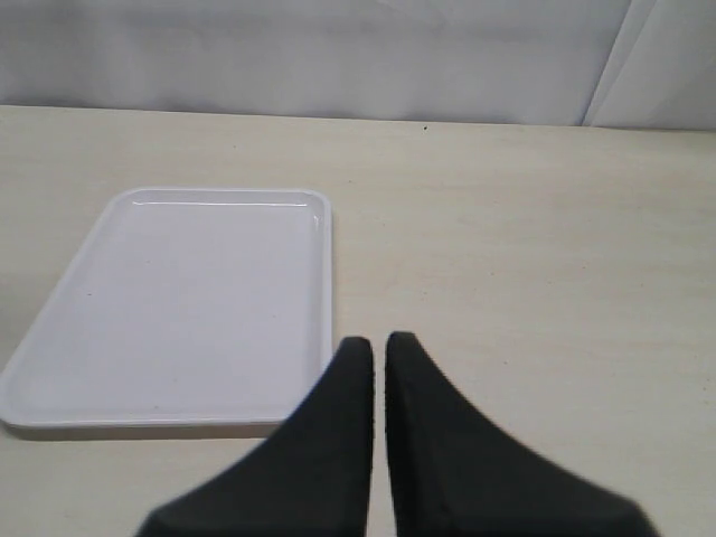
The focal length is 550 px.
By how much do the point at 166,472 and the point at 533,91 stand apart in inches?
22.49

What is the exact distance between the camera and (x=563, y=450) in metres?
0.311

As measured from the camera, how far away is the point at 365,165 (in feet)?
1.929

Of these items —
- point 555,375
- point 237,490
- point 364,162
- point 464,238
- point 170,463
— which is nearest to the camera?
point 237,490

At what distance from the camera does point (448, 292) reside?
0.418m

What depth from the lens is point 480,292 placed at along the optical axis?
0.419m

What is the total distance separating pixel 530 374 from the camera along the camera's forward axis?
0.355m

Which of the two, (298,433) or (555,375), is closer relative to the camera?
(298,433)

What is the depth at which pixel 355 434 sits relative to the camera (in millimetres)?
76

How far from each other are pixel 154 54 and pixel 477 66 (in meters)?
0.380

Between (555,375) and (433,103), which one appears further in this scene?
(433,103)

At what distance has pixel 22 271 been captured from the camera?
1.374 ft

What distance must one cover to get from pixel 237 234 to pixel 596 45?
1.501 feet

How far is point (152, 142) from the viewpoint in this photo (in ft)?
2.022

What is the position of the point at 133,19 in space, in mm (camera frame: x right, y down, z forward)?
(-254, -259, 635)

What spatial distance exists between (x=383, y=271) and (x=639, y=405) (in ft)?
0.641

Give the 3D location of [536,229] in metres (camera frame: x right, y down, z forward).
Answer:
(0.161, -0.015, 0.495)

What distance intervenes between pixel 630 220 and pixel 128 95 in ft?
1.938

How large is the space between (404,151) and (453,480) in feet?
1.880

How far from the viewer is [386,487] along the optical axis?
0.293 metres

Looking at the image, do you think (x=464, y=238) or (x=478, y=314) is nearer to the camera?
(x=478, y=314)

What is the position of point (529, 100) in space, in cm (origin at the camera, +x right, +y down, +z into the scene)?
(20.9, -17.7, 67.0)

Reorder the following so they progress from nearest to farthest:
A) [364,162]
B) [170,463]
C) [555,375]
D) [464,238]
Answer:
[170,463] → [555,375] → [464,238] → [364,162]
